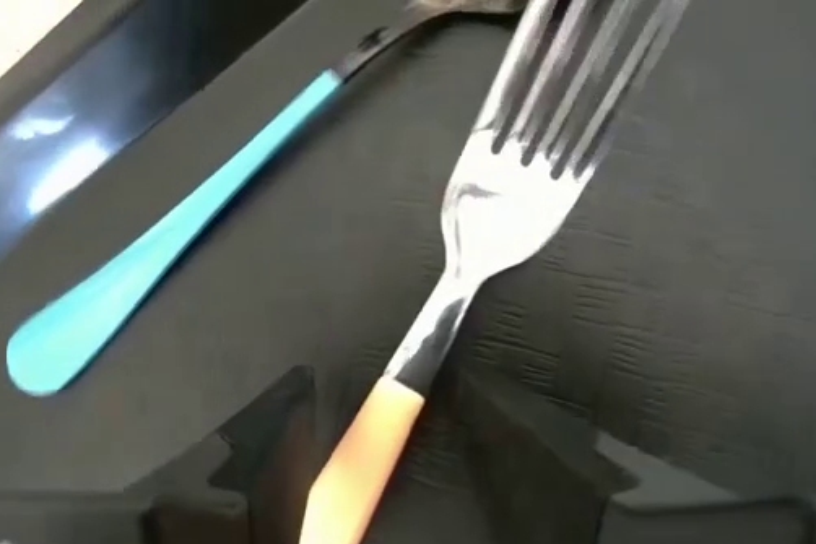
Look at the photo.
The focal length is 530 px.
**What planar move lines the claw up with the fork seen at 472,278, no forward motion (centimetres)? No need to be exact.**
right: 2, up: 2

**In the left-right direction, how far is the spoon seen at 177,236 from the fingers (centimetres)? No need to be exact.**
left: 5

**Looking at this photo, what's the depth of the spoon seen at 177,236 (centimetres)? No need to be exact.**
12

